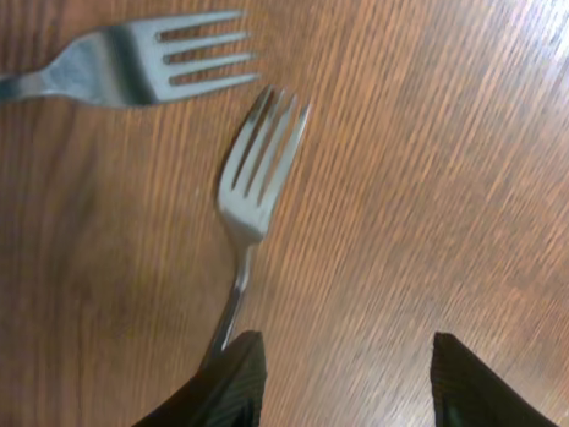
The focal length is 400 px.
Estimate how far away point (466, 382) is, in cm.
6.8
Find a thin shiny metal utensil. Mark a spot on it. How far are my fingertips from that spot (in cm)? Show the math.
Where the fingertips would meet: pixel (341, 351), depth ≈ 9.5 cm
Thin shiny metal utensil: pixel (114, 71), depth ≈ 13.0 cm
Ahead = object depth - fingertip depth = 13.0 - 9.5 = 3.5 cm
Right of the fingertips ≈ -7.5 cm
Down from the fingertips ≈ -7.9 cm
Total distance = sqrt(ahead^2 + right^2 + down^2) = sqrt(3.5^2 + (-7.5)^2 + (-7.9)^2) = 11.4 cm
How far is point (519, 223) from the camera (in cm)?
16.2
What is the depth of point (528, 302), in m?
0.178
